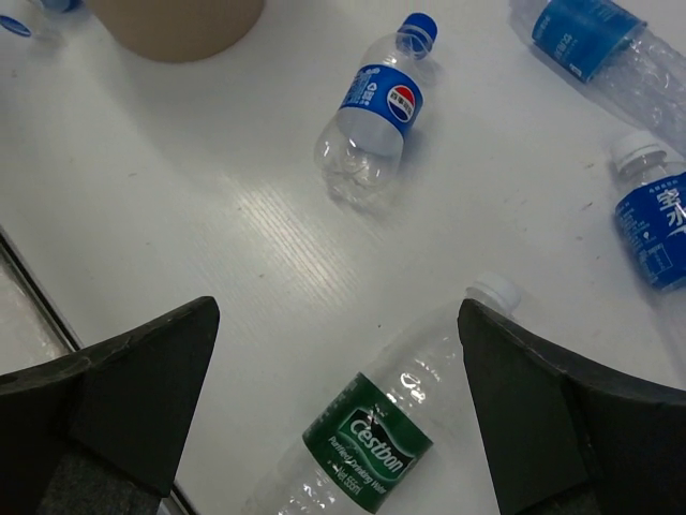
If x increases rightward in the image, is the image x of the cap at pixel [639, 144] minus the image x of the bottle at pixel [379, 426] negative or positive?
Positive
Suppose the frame were flipped horizontally; would the cap at pixel [639, 144] then be rightward of the bottle at pixel [379, 426]?
No
If a hook dragged the brown bin at pixel [173, 31] horizontally until it lined up with the picture's centre, would it move right or left?
Right
